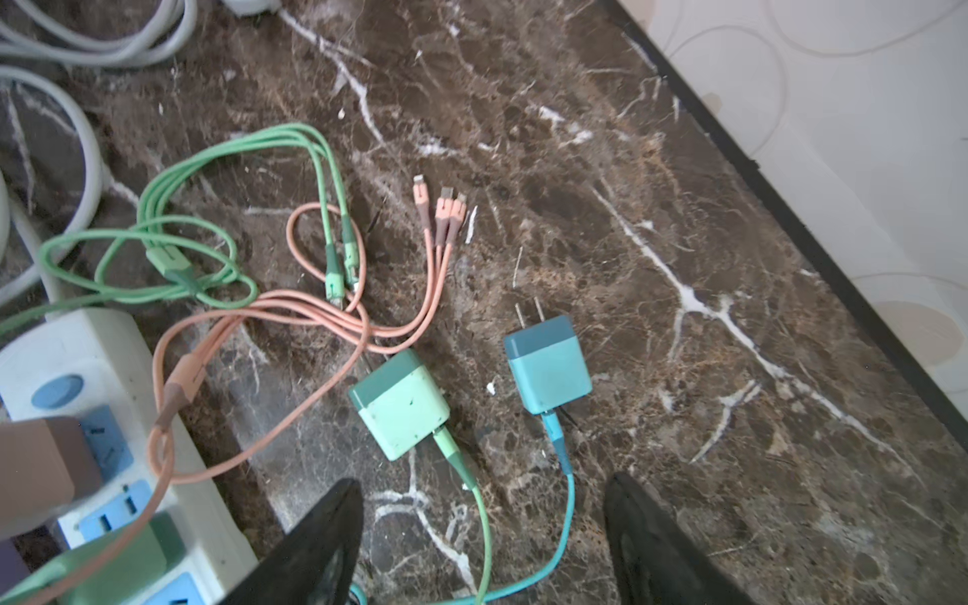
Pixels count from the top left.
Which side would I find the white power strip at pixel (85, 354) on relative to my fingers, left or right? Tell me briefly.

Pretty sure it's left.

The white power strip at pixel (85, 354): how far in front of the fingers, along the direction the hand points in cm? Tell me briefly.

8.6cm or so.

